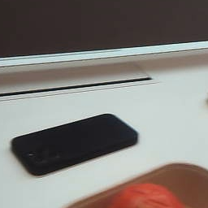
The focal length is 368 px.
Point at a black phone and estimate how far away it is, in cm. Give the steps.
Position in the image: (76, 144)
Opposite edges: (18, 159), (133, 128)
Size in the image = sqrt((133 - 18)^2 + (159 - 128)^2) = 119 px
Actual size: about 16.7 cm
Depth = focal length * actual size / size in the image = 368 * 16.7 / 119 = 51.6 cm
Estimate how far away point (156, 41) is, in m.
0.81
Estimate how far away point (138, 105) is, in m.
0.61
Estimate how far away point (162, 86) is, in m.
0.69
